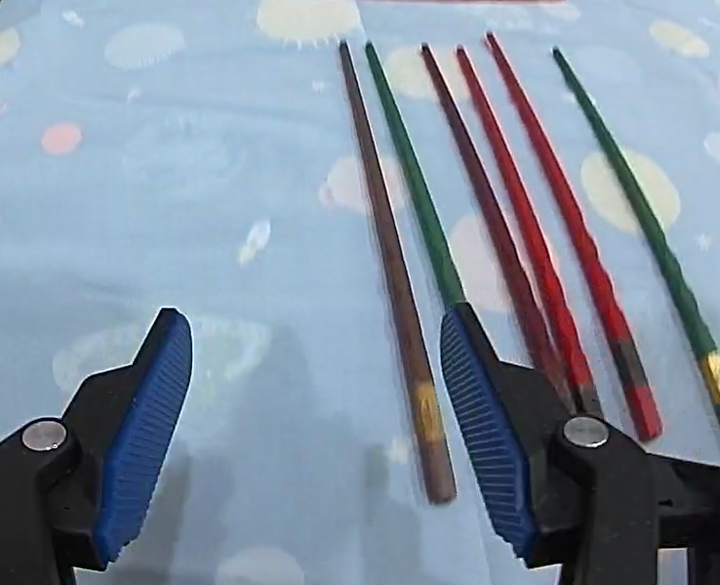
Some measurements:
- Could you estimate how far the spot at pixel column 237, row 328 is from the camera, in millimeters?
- 205 mm from the camera.
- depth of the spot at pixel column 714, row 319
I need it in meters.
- Roughly 0.219 m from the viewpoint.
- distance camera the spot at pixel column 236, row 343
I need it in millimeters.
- Around 202 mm.
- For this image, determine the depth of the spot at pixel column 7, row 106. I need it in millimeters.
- About 259 mm.
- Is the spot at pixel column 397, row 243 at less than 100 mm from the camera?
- No
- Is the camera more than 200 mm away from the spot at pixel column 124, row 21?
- Yes
